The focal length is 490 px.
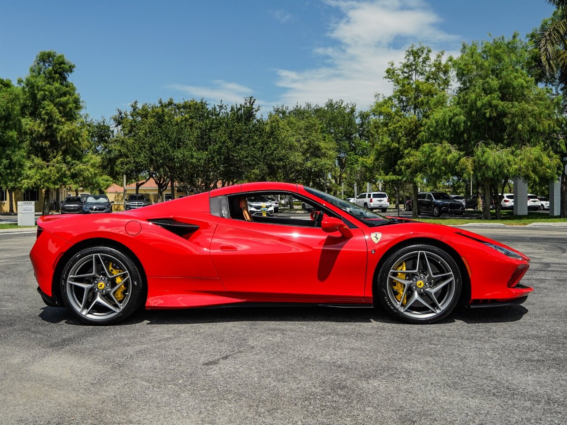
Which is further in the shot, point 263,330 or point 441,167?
point 441,167

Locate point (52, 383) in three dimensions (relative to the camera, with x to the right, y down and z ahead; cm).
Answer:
(-152, 112, 319)

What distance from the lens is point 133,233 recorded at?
15.5 feet

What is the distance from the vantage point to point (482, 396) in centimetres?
291

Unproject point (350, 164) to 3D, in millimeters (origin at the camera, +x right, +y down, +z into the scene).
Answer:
(8608, -6108, 62312)

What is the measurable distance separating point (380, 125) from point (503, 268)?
31.4 metres

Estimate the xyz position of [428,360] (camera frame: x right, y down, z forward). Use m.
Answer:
(1.07, 1.09, 3.58)

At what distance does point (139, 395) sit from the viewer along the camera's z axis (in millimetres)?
2977

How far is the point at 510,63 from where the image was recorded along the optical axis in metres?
26.9

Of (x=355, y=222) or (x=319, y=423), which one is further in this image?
(x=355, y=222)

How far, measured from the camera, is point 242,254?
4.60 metres

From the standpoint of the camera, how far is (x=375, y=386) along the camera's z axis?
3.07 metres

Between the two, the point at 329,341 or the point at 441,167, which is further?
the point at 441,167

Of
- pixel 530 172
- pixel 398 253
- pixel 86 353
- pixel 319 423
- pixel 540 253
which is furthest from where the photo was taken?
pixel 530 172

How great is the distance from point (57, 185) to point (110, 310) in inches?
1283

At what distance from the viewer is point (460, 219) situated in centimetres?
2911

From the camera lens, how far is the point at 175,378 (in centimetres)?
325

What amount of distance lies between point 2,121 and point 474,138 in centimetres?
2551

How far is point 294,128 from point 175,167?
21.7 metres

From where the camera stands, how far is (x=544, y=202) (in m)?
52.2

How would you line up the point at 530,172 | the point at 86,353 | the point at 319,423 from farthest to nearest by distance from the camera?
1. the point at 530,172
2. the point at 86,353
3. the point at 319,423

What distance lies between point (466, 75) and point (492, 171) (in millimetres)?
6198

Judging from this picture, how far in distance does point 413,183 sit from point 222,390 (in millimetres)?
31373
